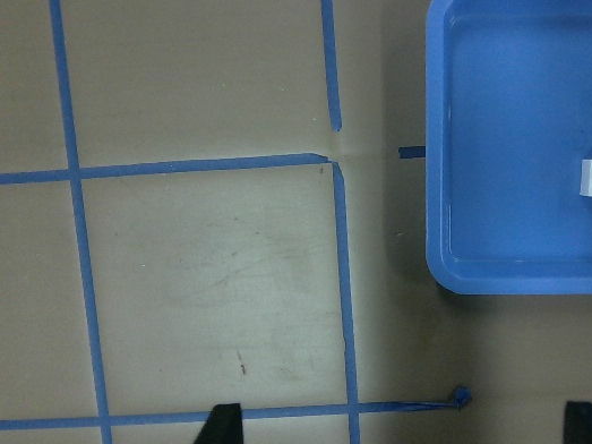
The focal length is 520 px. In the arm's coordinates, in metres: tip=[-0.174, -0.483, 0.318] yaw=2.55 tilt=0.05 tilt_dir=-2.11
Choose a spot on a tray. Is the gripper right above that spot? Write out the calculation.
Tray: pixel (511, 116)
Where the gripper would land: (382, 261)
Error right in the image ≈ 0.115 m
Error up in the image ≈ 0.129 m
Image right, in the arm's axes = (cos(yaw), sin(yaw)) = (cos(2.55), sin(2.55)) = (-0.830, 0.558)
Image up, in the arm's axes = (-sin(yaw), cos(yaw)) = (-0.558, -0.830)
Move = error right · image right + error up · image up = 0.115 · (-0.830, 0.558) + 0.129 · (-0.558, -0.830) = (-0.167, -0.043) m
Goal = tip + move = (-0.174, -0.483) + (-0.167, -0.043) = (-0.341, -0.526) m
Distance to move = √((-0.167)² + (-0.043)²) = 0.172 m
Lined up (within 0.02 m)? 0.172 ≥ 0.02, so no
